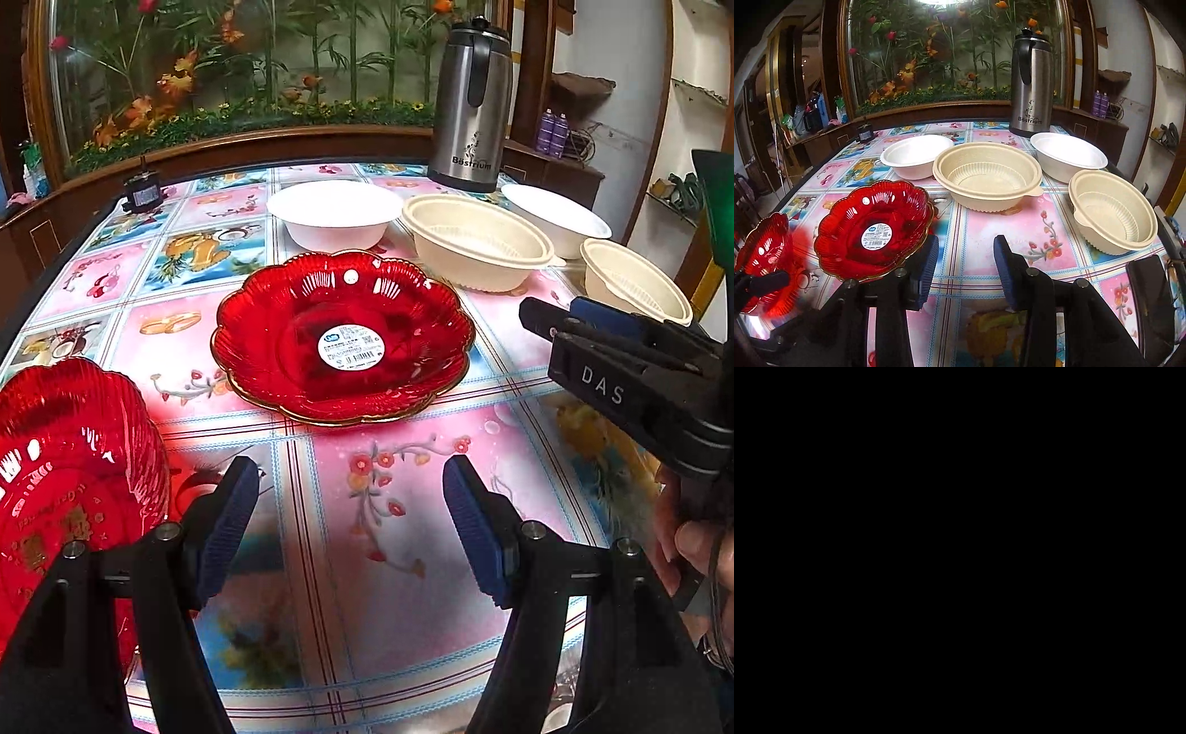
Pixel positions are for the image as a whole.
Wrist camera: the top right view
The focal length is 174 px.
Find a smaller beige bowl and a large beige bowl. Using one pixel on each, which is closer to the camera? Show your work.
Smaller beige bowl: at (1113, 209), depth ≈ 20.1 cm
Large beige bowl: at (986, 181), depth ≈ 27.8 cm
Compare the depths: 20.1 < 27.8
Closer to the camera: smaller beige bowl
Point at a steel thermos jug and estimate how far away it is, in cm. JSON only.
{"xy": [1031, 85], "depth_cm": 35.9}
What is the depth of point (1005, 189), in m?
0.262
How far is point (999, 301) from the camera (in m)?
0.132
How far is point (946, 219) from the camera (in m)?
0.219
